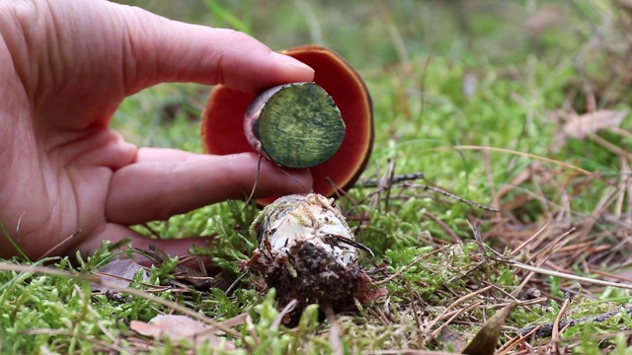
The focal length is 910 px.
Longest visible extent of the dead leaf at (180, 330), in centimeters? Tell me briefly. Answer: The length of the dead leaf at (180, 330) is about 3.4 centimeters.
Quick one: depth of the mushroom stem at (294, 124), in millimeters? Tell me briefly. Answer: In camera coordinates, the mushroom stem at (294, 124) has a depth of 351 millimeters.
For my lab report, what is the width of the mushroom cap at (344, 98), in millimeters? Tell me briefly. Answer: Side to side, the width of the mushroom cap at (344, 98) is about 71 millimeters.
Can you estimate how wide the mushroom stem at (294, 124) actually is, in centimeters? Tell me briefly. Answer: A grasp on the mushroom stem at (294, 124) requires a jaw opening of about 3.3 centimeters.
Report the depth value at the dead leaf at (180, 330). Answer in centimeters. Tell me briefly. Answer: Measured from the camera, the dead leaf at (180, 330) is 28.9 centimeters away.
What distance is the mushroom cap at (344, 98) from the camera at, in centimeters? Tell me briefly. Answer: The camera is separated from the mushroom cap at (344, 98) by 38.3 centimeters.
